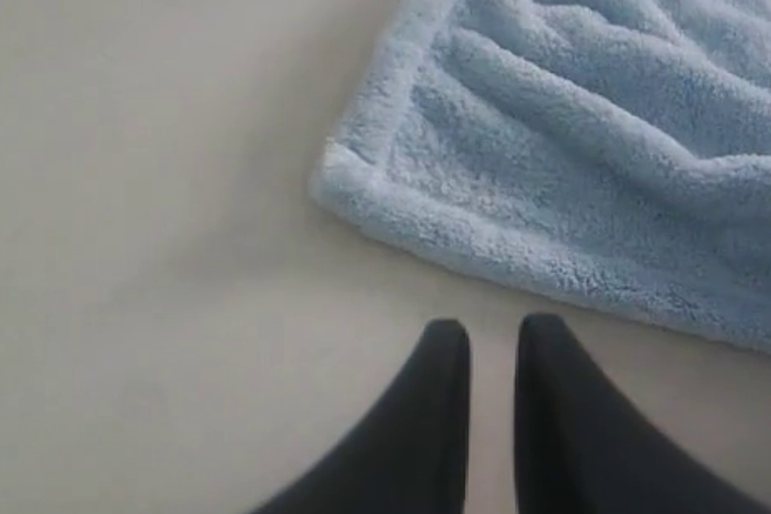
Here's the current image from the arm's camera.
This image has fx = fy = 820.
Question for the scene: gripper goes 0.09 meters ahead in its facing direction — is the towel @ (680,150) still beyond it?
Yes.
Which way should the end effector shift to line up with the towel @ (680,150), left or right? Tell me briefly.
Going by the photo, right.
